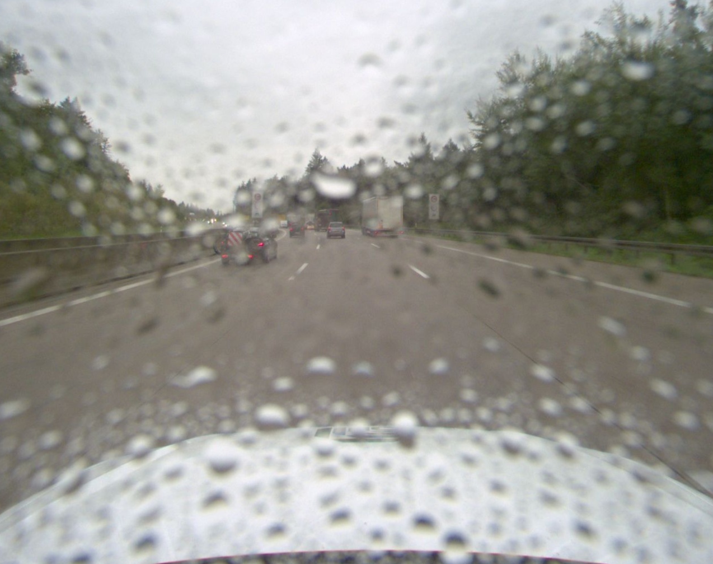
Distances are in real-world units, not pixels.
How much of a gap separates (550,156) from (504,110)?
894 centimetres

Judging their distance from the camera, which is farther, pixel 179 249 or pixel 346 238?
pixel 346 238

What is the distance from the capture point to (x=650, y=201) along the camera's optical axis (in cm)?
2563

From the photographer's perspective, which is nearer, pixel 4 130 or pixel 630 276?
pixel 630 276

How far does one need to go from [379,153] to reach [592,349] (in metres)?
45.0

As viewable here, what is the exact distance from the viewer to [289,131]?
192ft

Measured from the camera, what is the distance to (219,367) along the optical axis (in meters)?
6.03

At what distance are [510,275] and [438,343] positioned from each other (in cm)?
882

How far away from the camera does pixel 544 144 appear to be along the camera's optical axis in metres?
38.1

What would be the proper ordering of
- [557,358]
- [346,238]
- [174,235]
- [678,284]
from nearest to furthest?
[557,358], [678,284], [174,235], [346,238]

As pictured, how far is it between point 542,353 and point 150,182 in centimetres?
1474

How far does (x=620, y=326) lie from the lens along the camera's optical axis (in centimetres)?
780

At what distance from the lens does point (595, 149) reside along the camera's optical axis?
3377 centimetres

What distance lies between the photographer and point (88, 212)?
6774cm

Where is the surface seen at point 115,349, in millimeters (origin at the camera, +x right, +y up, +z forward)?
(-3001, -808, 6869)

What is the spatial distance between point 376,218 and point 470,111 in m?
12.9

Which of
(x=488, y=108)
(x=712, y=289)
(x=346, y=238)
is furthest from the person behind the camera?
(x=346, y=238)

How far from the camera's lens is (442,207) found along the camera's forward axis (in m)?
61.5

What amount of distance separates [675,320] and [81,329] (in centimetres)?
887

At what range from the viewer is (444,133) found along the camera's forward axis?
59962 millimetres

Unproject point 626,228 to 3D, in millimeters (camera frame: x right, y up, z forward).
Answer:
(14052, 2854, 28200)

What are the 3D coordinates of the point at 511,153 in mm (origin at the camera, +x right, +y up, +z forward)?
(11967, 9853, 41165)

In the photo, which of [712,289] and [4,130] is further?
[4,130]
